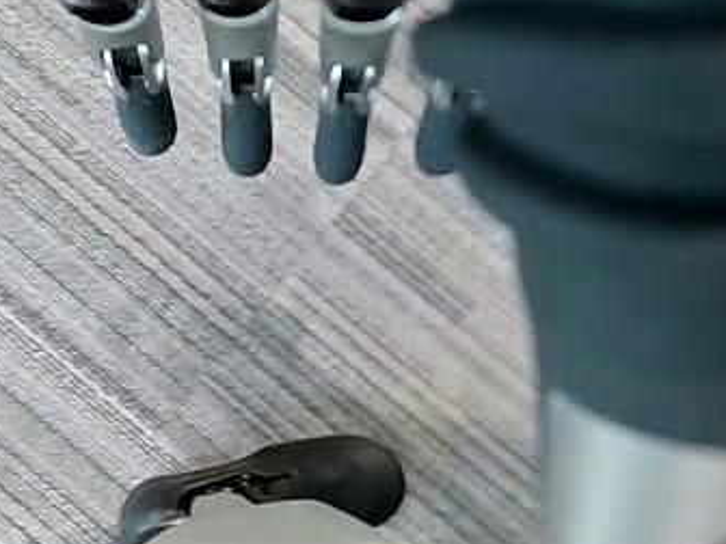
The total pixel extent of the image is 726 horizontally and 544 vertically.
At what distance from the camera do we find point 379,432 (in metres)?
0.467

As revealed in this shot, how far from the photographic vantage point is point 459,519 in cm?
46.5

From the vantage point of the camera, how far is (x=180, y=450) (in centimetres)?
45.0

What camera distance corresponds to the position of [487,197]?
0.216ft

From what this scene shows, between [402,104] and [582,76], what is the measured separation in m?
0.473

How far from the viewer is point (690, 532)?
0.079m

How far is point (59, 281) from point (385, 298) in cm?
22.5

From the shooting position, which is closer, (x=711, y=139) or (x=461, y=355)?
(x=711, y=139)

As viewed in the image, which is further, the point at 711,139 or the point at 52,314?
the point at 52,314

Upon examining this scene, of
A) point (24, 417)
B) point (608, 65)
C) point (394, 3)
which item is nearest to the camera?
point (608, 65)

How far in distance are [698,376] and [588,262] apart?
0.016 meters

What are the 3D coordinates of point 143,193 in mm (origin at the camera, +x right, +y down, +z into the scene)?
(-155, -56, 473)

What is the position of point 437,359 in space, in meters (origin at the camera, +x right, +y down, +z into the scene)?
(0.052, 0.062, 0.482)

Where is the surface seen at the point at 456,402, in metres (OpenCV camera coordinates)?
(0.066, 0.092, 0.479)

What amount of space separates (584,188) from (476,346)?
43.8 centimetres

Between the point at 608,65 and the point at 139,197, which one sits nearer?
the point at 608,65

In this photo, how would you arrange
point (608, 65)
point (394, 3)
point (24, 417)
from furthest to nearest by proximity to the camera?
point (24, 417) > point (394, 3) > point (608, 65)

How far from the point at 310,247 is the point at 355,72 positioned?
0.333 meters

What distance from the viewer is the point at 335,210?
1.602 ft

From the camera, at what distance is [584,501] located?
9.0 cm

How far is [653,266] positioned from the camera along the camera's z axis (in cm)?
5.8

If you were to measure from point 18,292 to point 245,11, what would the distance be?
37.9 centimetres

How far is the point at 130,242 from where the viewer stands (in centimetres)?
46.7
